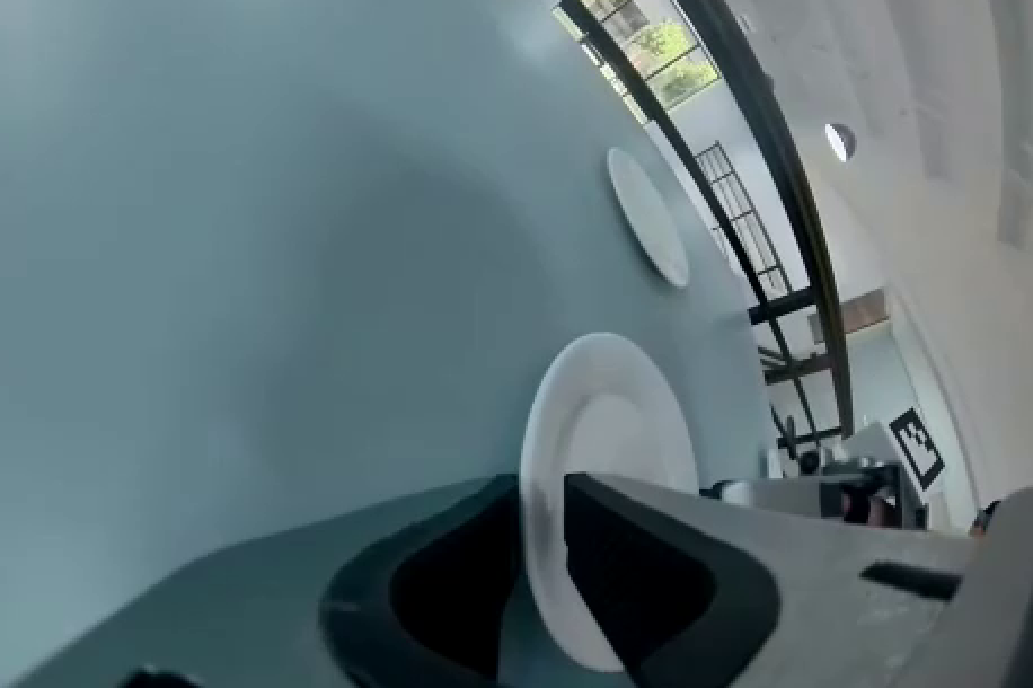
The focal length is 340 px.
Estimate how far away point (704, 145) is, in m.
6.994
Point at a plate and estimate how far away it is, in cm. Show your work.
Location: (650, 219)
Edges: (615, 150), (684, 288)
Size in pixels = sqrt((684 - 615)**2 + (288 - 150)**2) = 154 px
Physical size ~ 15.2 cm
Depth = focal length * physical size / size in pixels = 340 * 15.2 / 154 = 33.6 cm
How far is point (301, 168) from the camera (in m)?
0.095
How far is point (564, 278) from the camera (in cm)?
18.7
